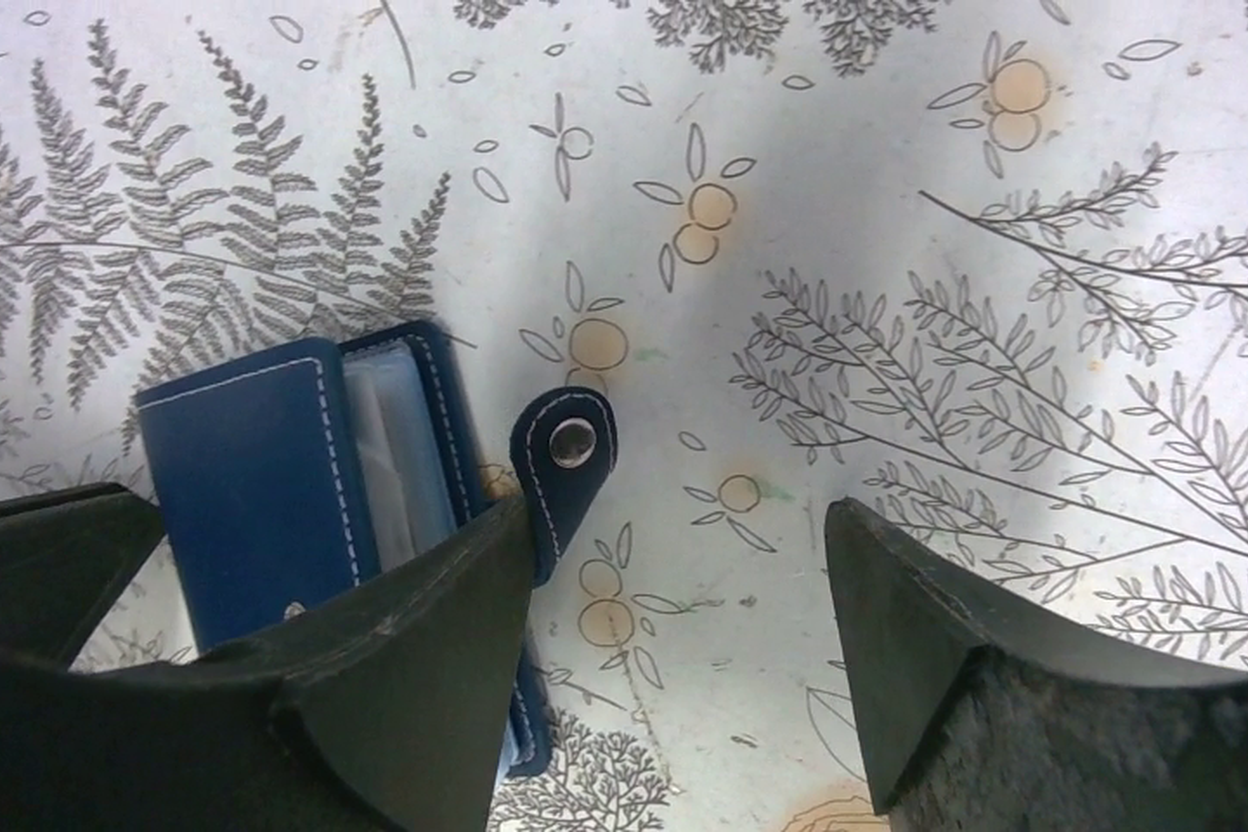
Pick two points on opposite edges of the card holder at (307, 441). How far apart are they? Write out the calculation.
Real size: about 6.9 cm
Edge pixels: (163, 519), (471, 436)
Size in pixels = sqrt((471 - 163)^2 + (519 - 436)^2) = 319 px
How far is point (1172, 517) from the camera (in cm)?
14.1
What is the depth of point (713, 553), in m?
0.159
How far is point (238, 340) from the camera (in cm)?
17.5
